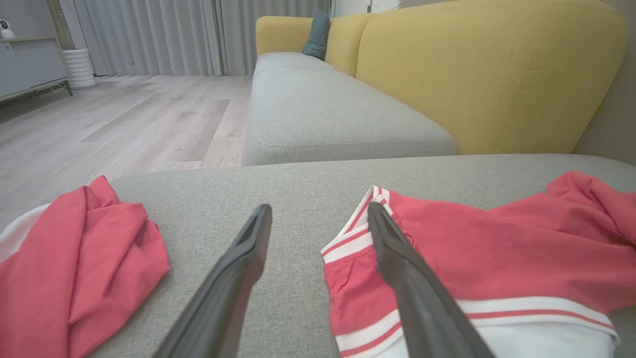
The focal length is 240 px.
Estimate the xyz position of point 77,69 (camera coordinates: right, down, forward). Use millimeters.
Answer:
(-2402, -1201, 2282)

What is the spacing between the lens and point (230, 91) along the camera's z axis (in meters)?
2.474

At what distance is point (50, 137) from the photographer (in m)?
1.333

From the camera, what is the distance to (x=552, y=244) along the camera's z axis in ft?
0.603

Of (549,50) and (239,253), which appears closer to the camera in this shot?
(239,253)

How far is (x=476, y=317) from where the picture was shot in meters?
0.153

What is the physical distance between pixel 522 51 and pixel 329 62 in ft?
5.698

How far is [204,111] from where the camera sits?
6.140ft

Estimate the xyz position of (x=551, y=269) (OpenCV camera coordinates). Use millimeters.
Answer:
(176, 60, 175)

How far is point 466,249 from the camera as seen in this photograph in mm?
186

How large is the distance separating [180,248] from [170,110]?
202.7 cm

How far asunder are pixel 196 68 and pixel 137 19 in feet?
2.634

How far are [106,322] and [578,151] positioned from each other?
1.033 metres

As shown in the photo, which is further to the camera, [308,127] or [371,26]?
[371,26]

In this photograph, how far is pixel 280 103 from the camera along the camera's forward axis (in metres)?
0.739

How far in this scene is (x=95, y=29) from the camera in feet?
9.000

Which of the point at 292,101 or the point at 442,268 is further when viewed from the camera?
the point at 292,101
